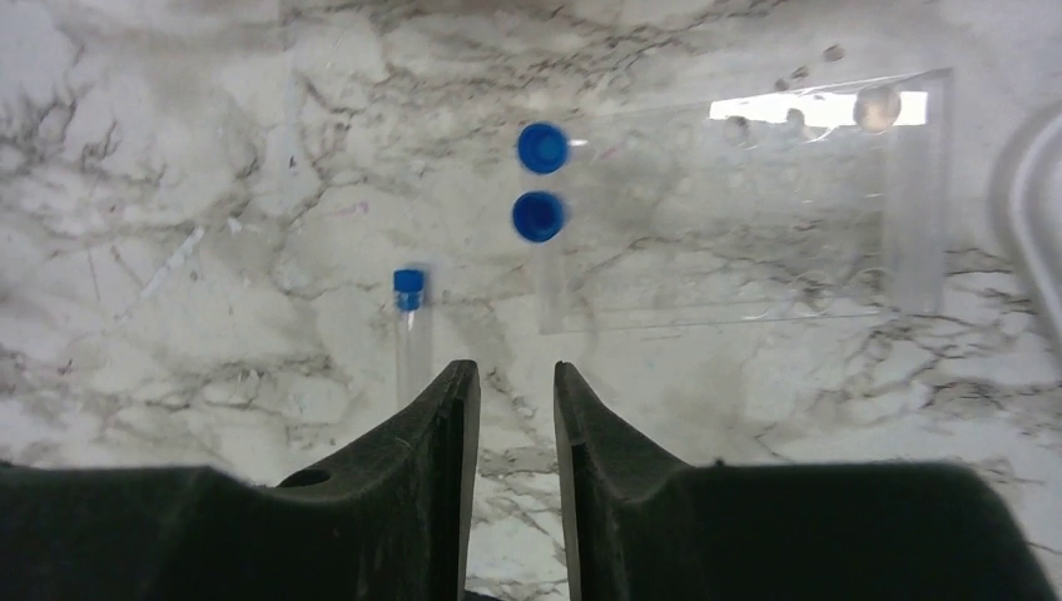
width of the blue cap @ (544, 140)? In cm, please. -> Around 1.3 centimetres across.
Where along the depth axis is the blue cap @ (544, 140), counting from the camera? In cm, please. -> Roughly 13.8 centimetres from the viewpoint.
